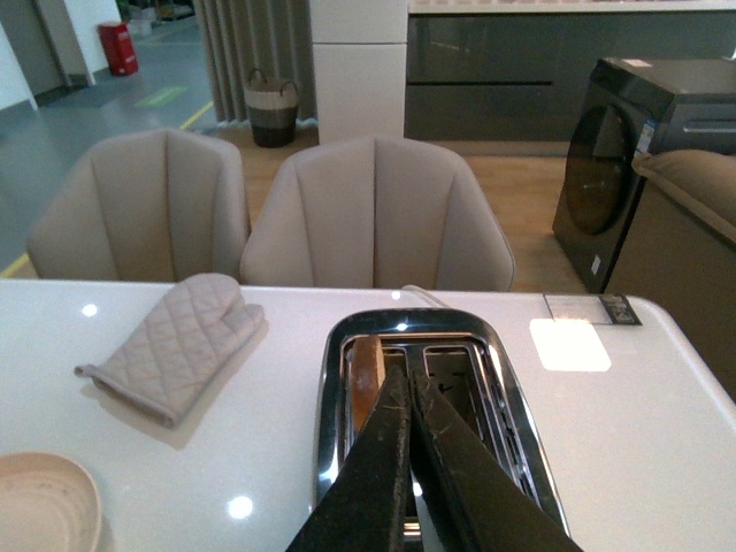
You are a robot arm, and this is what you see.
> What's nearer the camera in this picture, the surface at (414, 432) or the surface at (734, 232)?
the surface at (414, 432)
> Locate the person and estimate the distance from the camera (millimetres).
no person visible
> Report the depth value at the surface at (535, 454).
302 mm
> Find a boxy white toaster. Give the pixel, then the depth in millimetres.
(496, 398), 347 mm
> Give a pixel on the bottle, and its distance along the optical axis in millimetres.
can't see any bottle
